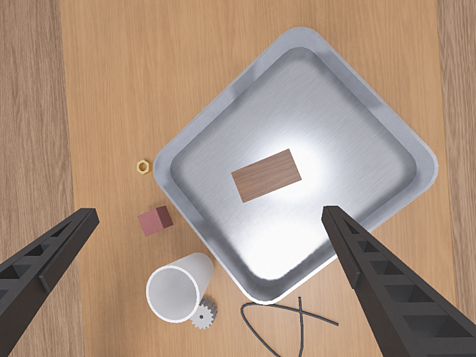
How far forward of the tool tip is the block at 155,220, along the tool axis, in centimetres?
Close to 21 centimetres.
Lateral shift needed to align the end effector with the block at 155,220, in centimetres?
Something like 10 centimetres left.
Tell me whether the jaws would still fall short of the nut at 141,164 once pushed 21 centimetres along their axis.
Yep.
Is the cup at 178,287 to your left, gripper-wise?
Yep.
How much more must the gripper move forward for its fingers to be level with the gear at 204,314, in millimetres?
Approximately 149 millimetres.
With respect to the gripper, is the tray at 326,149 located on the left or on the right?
I'm going with right.
